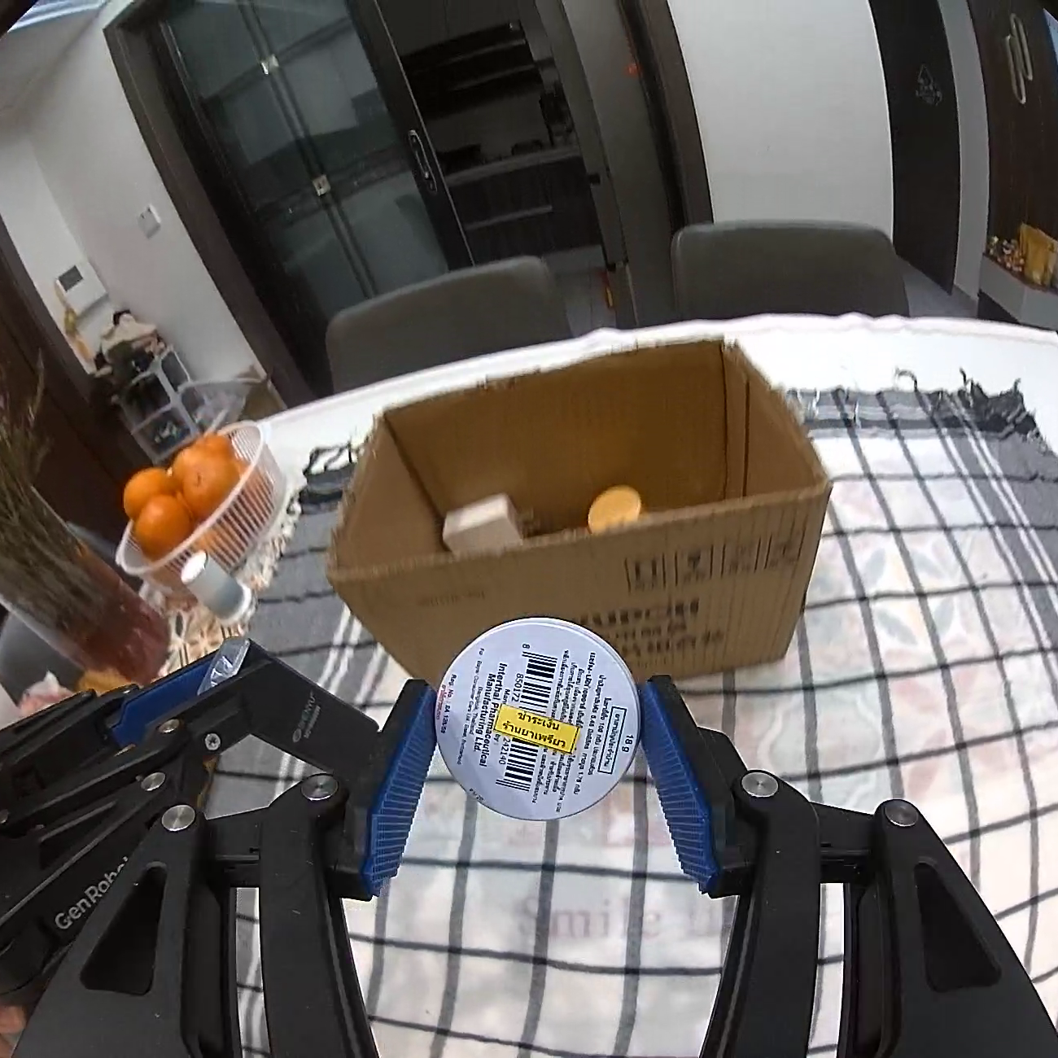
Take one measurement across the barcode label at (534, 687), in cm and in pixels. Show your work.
Physical size ~ 1.3 cm
Opposite edges: (531, 709), (541, 654)
Apparent size = sqrt((541 - 531)**2 + (709 - 654)**2) = 56 px
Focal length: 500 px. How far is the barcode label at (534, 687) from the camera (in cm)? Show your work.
Depth = focal length * physical size / apparent size = 500 * 1.3 / 56 = 11.6 cm
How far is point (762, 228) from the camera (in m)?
0.538
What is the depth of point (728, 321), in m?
0.603
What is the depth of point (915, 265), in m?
2.081
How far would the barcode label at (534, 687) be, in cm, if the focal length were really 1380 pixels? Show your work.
Depth = focal length * physical size / apparent size = 1380 * 1.3 / 56 = 32.0 cm
